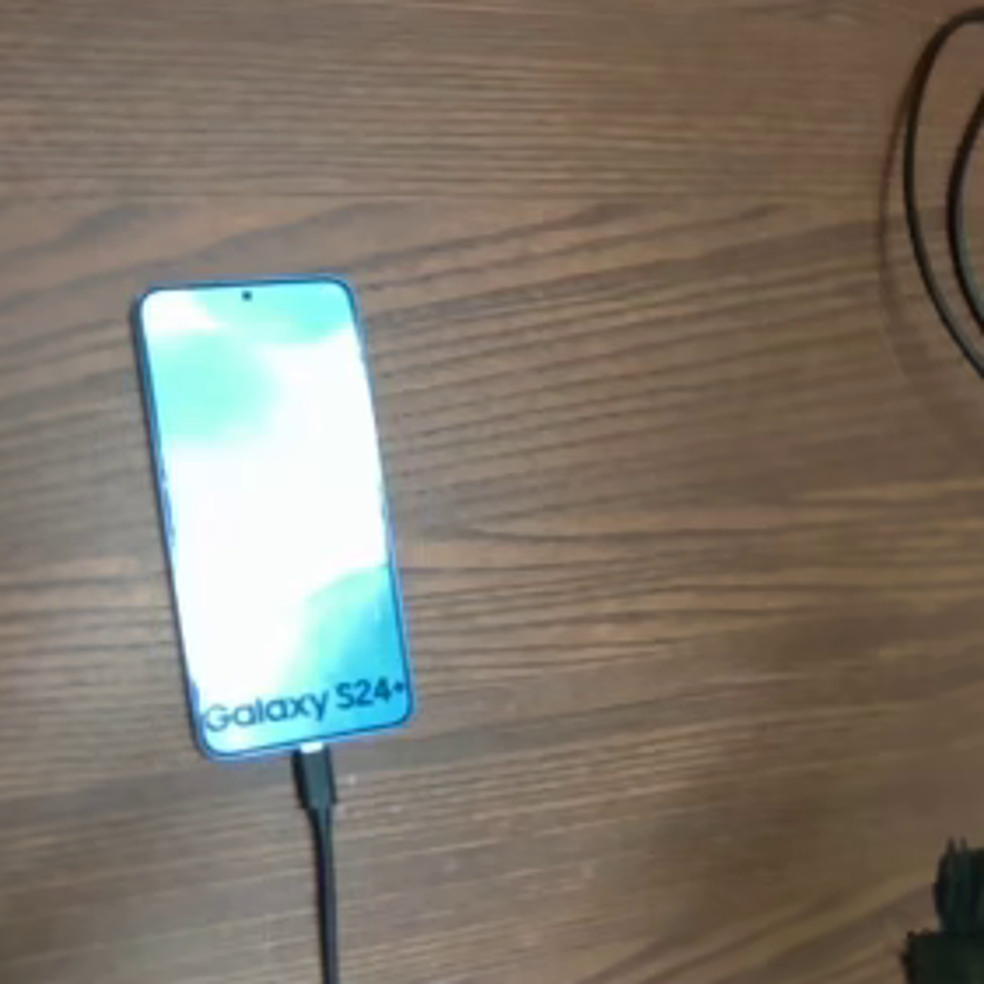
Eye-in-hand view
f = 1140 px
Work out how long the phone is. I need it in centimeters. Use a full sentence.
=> Tip to tip, the phone measures about 15.6 centimeters.
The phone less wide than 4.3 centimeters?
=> No
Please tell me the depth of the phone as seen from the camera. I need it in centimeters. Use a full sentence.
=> The z-distance from the camera to the phone is 38.3 centimeters.
